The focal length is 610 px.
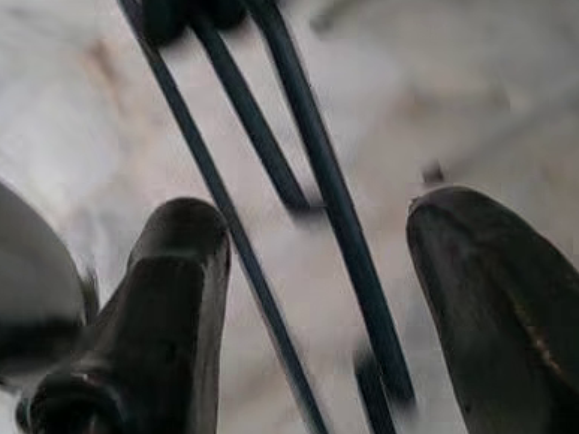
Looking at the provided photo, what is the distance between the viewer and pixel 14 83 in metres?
1.025

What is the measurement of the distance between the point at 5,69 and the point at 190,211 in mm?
1099

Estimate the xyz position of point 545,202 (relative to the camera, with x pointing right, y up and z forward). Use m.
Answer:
(0.383, 0.022, 0.919)

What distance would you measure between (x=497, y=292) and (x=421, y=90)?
100.2 centimetres

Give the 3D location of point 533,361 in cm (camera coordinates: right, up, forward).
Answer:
(2.5, -1.5, 6.3)

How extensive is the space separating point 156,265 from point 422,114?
972mm

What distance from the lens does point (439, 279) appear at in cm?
8.8

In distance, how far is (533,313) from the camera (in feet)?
0.216

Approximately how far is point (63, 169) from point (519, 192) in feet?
2.333

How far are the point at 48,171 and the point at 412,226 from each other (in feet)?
3.056

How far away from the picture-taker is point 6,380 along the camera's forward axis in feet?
1.392

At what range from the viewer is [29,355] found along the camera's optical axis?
40.8 cm

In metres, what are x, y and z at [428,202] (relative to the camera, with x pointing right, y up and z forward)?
(0.022, 0.002, 0.099)

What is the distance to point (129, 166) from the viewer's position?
0.947 meters

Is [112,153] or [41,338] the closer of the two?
[41,338]

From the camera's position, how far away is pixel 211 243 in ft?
0.292

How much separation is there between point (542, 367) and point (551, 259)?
1.7 cm

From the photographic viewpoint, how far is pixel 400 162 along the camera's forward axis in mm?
948

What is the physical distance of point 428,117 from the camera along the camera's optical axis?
0.996 metres
